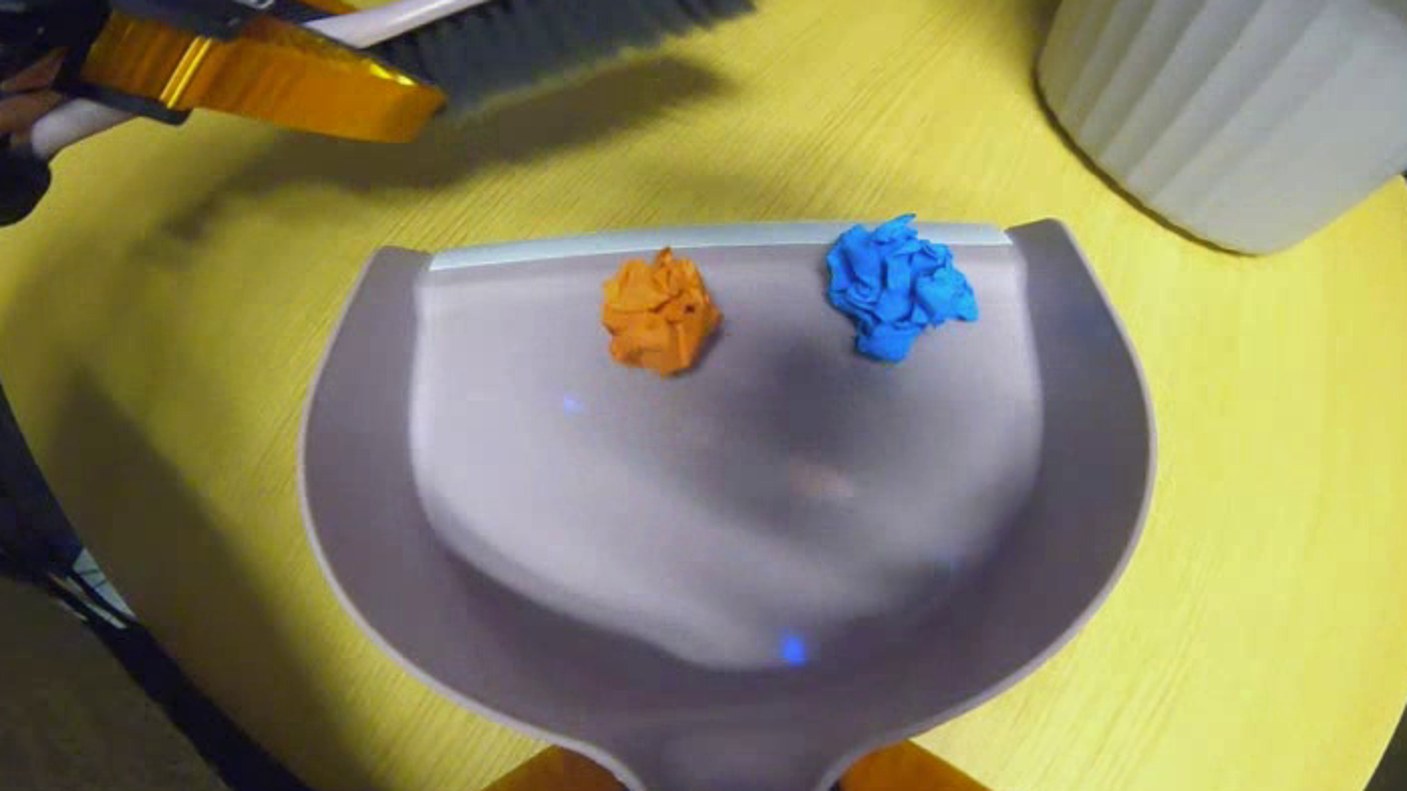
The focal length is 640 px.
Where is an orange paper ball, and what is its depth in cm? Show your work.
Pixel: (657, 312)
Opposite edges: (607, 331), (711, 300)
Apparent size = √((711 - 607)² + (331 - 300)²) = 109 px
Real size ≈ 3.0 cm
Distance = focal length × real size / apparent size = 640 × 3.0 / 109 = 17.6 cm
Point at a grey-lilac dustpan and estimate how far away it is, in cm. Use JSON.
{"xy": [725, 498], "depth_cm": 16.5}
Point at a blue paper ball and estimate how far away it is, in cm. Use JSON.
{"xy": [898, 286], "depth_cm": 16.9}
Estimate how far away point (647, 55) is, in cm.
26.2
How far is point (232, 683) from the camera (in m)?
0.17
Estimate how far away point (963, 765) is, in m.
0.16
